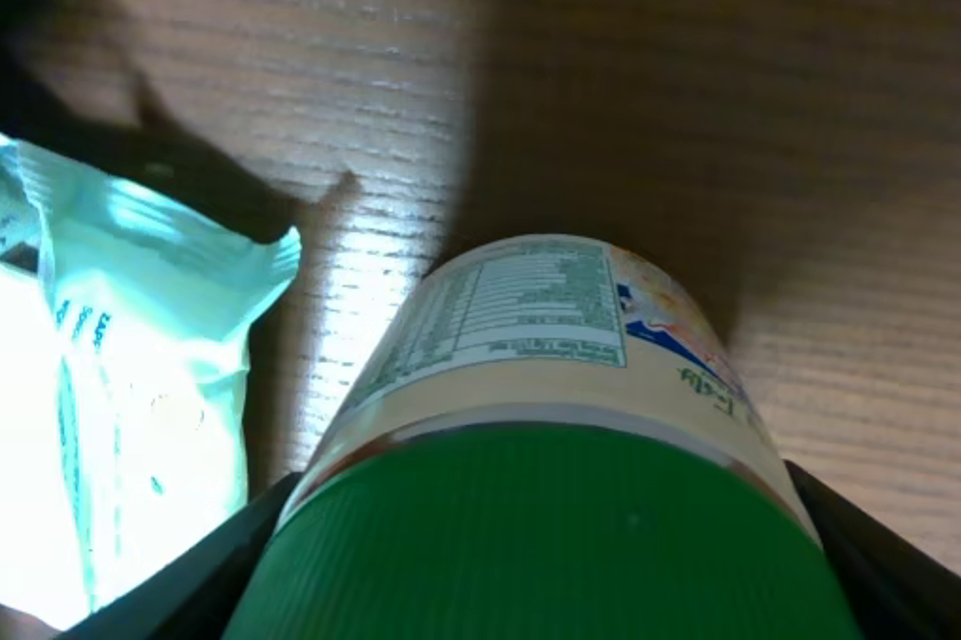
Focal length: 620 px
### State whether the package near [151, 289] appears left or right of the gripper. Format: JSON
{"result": "left"}

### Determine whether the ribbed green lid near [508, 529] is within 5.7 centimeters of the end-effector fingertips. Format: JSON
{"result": true}

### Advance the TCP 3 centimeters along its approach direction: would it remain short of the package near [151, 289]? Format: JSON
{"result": false}

